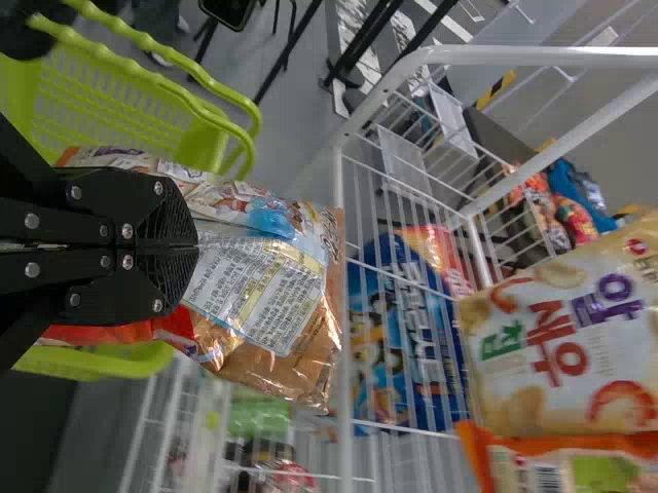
Which sits in front relative to the camera, the point at 545,334 or the point at 627,406?
The point at 627,406.
What's the depth to the point at 638,444?
314 mm.
Judging by depth only, is the point at 460,233 nearer to the viewer than the point at 85,318? Return a boolean.
False
Tell me the distance between the camera and the point at 233,82.
2041 mm.
How much distance lies between the point at 233,82 and the point at 545,334, point to point?
2020 mm.
At what distance from the camera does the point at 614,417 appear?
328 mm.
distance from the point at 614,417 to the point at 627,406?
15 mm.
